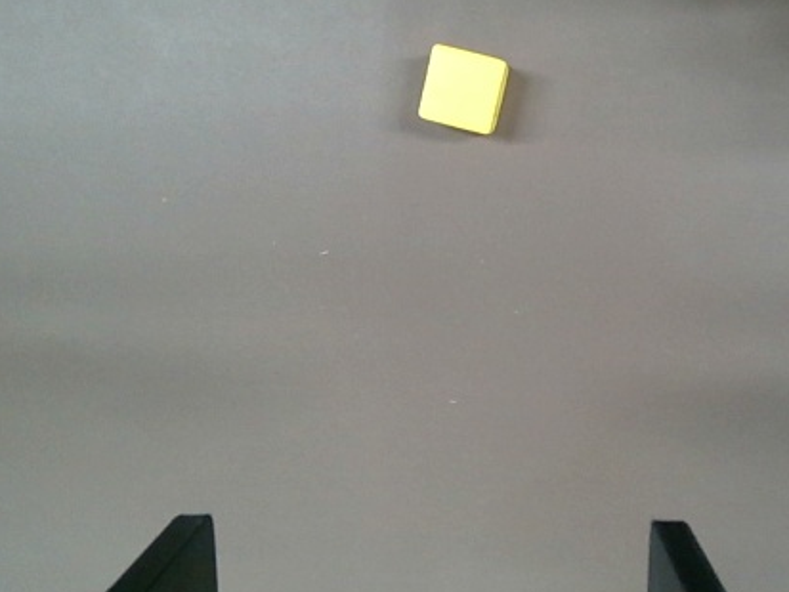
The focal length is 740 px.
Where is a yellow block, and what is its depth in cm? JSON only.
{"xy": [465, 84], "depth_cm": 48.8}
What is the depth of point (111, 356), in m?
0.595
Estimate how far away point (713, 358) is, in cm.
55.7
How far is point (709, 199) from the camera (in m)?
0.536
